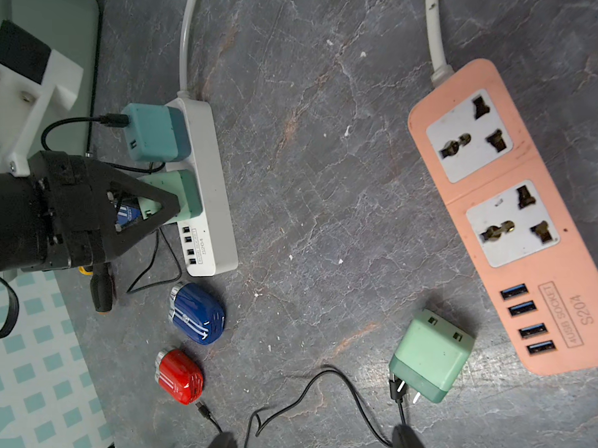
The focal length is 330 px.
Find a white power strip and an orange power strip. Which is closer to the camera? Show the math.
White power strip: at (206, 234), depth ≈ 32.9 cm
Orange power strip: at (523, 242), depth ≈ 17.5 cm
Depths: 17.5 < 32.9
Closer to the camera: orange power strip
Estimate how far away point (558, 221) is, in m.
0.165
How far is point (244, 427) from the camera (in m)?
0.411
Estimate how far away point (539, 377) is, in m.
0.211
